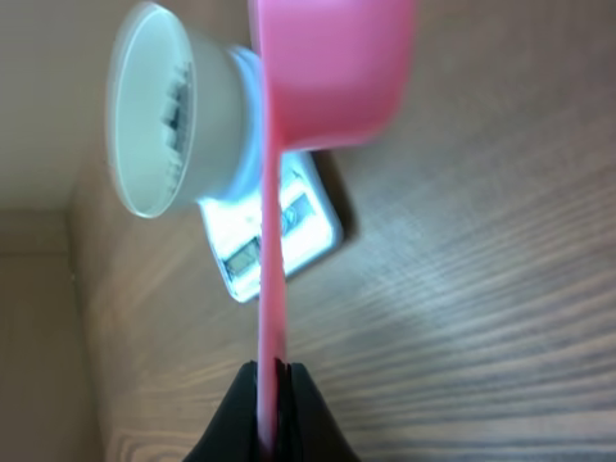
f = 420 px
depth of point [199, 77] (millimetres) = 278
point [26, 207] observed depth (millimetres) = 946
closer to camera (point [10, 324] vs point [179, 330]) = point [179, 330]
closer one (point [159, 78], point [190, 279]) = point [159, 78]
